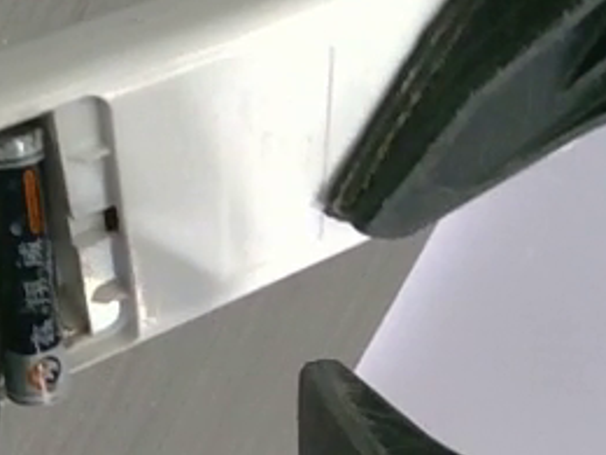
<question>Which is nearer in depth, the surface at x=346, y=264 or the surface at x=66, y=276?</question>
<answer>the surface at x=66, y=276</answer>
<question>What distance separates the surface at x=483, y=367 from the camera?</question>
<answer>811 mm</answer>
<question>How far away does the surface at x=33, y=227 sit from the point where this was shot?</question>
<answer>133 mm</answer>
